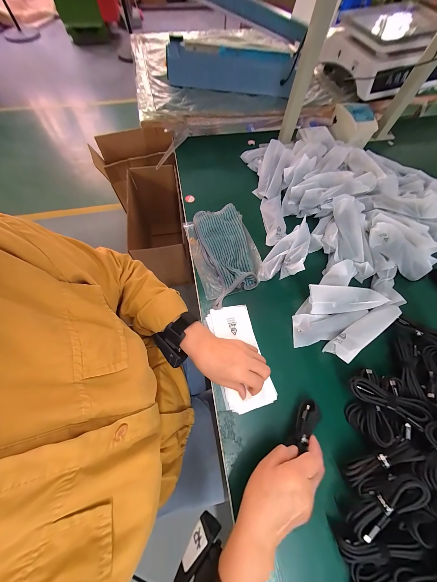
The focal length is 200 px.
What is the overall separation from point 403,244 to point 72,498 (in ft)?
1.993

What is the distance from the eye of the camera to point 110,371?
7.62 inches

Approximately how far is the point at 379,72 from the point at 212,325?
798 millimetres

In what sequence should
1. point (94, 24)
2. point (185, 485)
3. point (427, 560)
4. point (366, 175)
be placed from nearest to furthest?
1. point (427, 560)
2. point (185, 485)
3. point (366, 175)
4. point (94, 24)

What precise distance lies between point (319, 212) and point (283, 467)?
49.8 centimetres

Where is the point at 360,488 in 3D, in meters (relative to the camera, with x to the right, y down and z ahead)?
(0.202, 0.283, 0.283)

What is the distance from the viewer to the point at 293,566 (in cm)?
26.6

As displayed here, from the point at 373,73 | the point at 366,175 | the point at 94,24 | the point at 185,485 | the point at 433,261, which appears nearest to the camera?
the point at 185,485

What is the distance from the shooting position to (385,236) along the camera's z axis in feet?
1.367

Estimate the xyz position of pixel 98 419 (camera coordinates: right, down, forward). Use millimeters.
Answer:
(-106, 114, 174)

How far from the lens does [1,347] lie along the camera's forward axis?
0.140 meters

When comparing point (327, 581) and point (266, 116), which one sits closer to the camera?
point (327, 581)

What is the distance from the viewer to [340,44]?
56.7cm

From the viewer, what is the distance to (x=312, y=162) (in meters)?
0.484

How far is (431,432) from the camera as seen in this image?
0.927 ft

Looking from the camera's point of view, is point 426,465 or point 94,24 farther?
point 94,24

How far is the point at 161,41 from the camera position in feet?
2.188

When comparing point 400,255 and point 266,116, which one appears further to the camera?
point 266,116

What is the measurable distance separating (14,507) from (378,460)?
0.410m

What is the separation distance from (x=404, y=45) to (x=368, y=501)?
3.237 ft

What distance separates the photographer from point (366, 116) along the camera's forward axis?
1.827 ft

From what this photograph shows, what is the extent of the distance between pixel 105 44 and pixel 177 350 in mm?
2746

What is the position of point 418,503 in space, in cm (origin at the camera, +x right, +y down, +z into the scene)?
(25.2, 27.0, 25.1)
